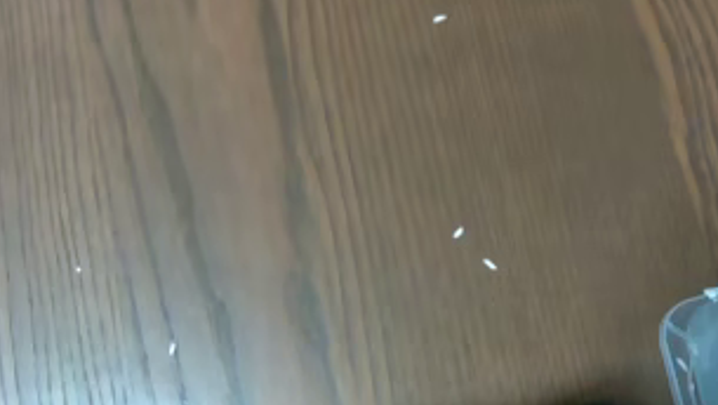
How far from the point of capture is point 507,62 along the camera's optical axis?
0.381 metres

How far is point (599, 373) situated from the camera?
33.8 centimetres

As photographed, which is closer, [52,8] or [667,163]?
[667,163]

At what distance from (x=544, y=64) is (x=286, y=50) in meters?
0.129

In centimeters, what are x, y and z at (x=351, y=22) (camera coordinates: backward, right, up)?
(-38.9, -0.2, 8.9)

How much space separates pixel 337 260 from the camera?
1.170 feet

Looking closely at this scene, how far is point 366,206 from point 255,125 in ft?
0.217

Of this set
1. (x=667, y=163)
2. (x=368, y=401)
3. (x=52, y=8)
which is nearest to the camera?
(x=368, y=401)

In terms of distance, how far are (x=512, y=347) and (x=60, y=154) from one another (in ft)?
0.752

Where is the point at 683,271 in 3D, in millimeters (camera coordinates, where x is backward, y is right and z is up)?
(-350, 155, -33)

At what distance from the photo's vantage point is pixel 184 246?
36.1 cm

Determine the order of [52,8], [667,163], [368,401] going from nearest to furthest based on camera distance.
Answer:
[368,401] → [667,163] → [52,8]

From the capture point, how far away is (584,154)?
0.367 m

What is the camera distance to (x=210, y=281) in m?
0.356

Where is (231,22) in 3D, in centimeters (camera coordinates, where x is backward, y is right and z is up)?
(-39.1, -6.1, 8.8)

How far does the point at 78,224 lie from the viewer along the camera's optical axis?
365 millimetres

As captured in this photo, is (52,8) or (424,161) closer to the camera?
(424,161)

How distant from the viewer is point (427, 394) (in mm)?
339

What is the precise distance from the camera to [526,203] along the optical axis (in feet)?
1.185

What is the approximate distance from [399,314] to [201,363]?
0.297ft

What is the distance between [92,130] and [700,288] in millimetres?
298

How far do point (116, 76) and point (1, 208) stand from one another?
0.081 m
